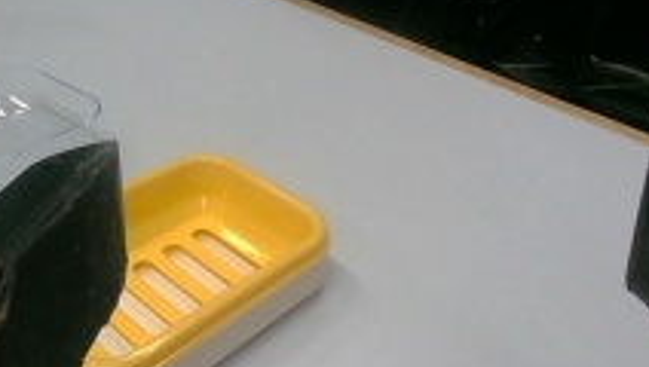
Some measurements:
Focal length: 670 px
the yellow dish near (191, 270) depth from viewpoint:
30.5 centimeters
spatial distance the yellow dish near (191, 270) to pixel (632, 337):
20.5 centimeters
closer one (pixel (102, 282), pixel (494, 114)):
pixel (102, 282)
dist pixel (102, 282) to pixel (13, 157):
31.9 centimeters
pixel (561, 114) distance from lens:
49.7 centimeters
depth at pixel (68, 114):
42.5 centimeters
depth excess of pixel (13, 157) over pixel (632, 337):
5.8 centimeters
